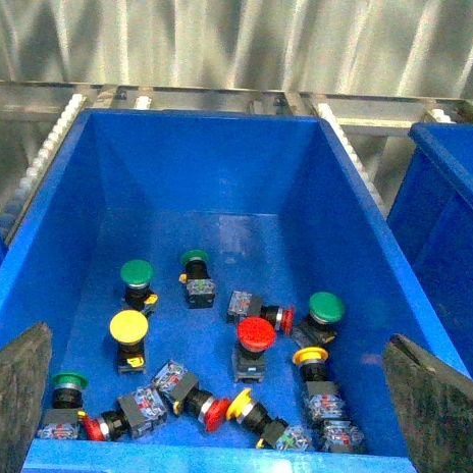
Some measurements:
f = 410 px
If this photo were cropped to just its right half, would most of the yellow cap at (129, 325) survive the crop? no
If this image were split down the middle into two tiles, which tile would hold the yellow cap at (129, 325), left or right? left
